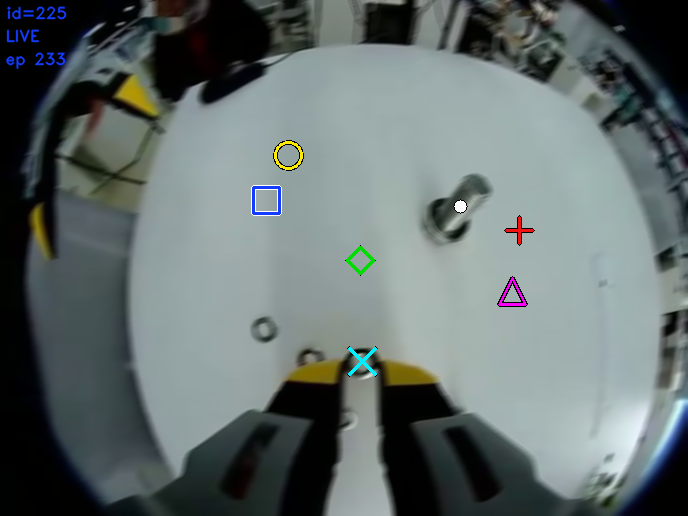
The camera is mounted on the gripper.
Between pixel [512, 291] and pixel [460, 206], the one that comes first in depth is pixel [460, 206].
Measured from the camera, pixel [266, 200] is 18 cm away.
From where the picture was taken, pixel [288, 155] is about 19 cm away.
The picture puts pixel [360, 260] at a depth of 17 cm.
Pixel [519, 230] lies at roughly 18 cm from the camera.
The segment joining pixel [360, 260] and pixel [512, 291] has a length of 14 cm.
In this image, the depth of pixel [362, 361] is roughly 12 cm.
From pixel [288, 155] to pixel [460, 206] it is 16 cm.
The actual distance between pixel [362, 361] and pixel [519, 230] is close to 19 cm.
